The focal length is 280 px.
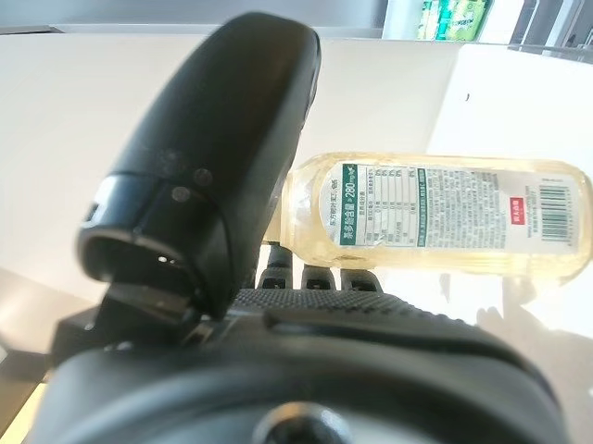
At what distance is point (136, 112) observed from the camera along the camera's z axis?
1.023 feet

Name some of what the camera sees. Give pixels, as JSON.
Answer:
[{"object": "bottle", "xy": [446, 217]}]
